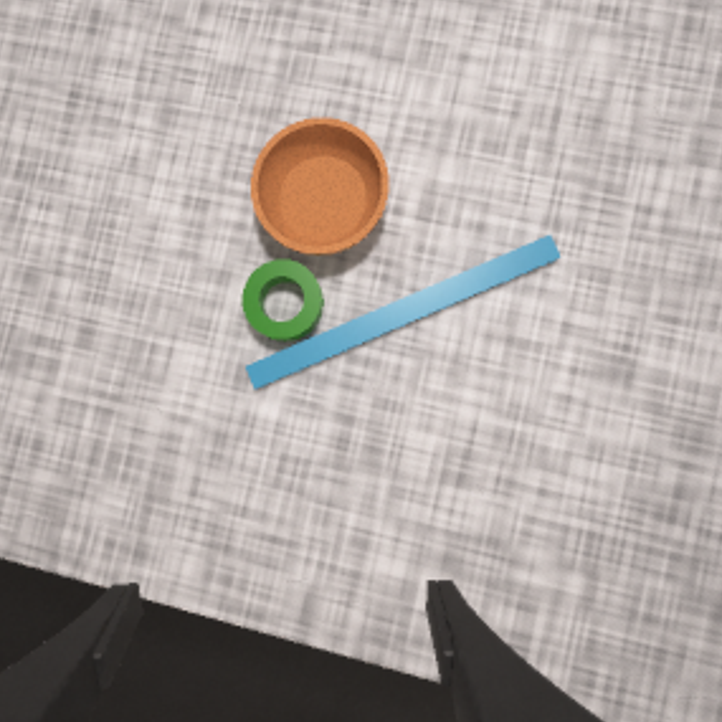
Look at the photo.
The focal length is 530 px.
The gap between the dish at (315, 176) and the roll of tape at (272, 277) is 0.7 cm.
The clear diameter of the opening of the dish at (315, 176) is 8.6 cm.
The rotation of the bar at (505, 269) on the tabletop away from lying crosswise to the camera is 23°.
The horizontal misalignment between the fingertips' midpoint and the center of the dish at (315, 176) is 18.8 cm.
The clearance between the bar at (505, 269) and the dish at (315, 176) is 4.7 cm.
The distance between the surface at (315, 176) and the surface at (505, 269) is 15.3 cm.
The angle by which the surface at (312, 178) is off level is 0°.
